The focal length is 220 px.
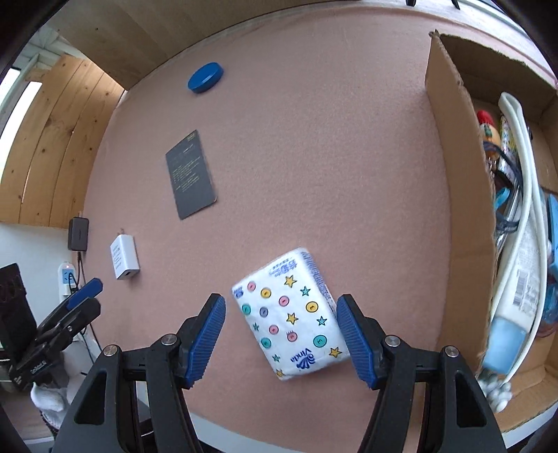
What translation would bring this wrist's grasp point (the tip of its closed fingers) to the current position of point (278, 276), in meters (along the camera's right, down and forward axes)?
(-0.002, -0.012, 0.003)

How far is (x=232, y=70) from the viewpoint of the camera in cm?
20.4

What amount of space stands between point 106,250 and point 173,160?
0.22m

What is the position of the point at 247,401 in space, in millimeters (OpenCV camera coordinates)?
(-33, 163, 166)

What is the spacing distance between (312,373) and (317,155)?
175mm

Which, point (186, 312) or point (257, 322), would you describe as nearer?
point (257, 322)

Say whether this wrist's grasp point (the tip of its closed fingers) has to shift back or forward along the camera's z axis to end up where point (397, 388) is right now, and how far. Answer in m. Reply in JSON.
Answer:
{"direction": "back", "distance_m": 0.082}

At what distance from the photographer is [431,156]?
0.397 feet

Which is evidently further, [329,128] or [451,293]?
[329,128]

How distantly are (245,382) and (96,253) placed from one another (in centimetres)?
37.3

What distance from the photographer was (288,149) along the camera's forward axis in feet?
0.56

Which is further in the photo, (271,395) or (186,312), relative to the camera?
(186,312)

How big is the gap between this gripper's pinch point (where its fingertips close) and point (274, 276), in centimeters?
1.4

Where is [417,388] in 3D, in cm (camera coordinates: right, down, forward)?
(10.9, 12.0, 11.2)

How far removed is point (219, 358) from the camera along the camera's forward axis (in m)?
0.18

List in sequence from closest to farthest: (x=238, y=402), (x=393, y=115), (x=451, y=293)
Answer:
(x=451, y=293)
(x=393, y=115)
(x=238, y=402)

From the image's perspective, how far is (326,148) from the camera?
6.17 inches

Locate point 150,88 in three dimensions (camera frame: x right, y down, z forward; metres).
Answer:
(-0.259, -0.298, 0.288)

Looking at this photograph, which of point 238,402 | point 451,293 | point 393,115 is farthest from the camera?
point 238,402

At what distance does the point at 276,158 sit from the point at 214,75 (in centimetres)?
15.4

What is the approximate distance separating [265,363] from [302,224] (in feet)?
0.41

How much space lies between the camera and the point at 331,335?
11.6cm

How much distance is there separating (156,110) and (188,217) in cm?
22.3

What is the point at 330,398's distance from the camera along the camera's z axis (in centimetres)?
14.0

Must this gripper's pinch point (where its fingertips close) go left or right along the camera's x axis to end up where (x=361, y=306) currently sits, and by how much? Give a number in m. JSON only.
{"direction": "right", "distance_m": 0.057}

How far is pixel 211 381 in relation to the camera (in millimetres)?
182

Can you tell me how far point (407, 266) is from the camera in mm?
132
